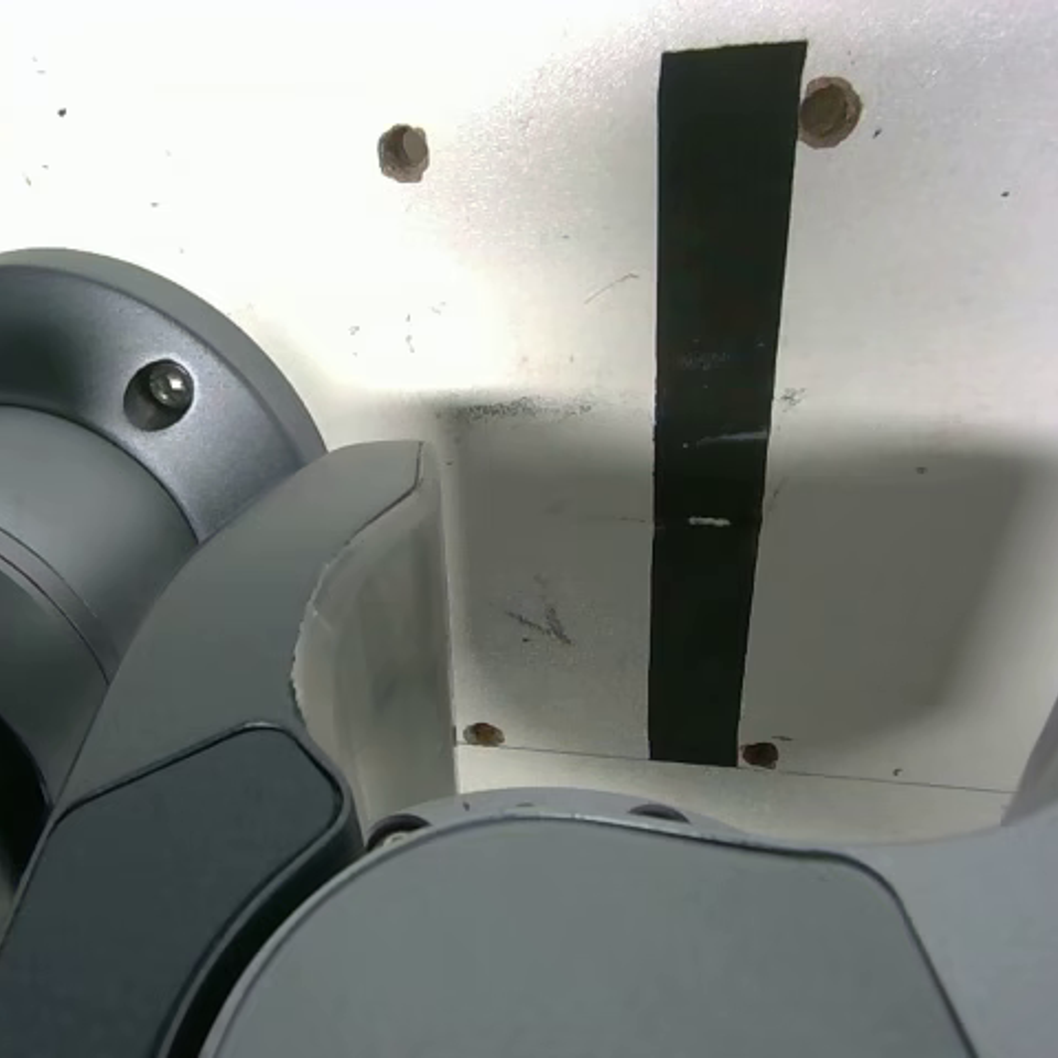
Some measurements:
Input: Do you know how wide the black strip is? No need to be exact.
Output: About 2 cm.
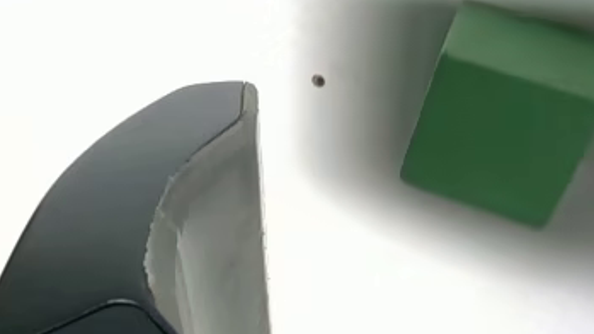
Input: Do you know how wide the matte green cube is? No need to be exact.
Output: About 4 cm.
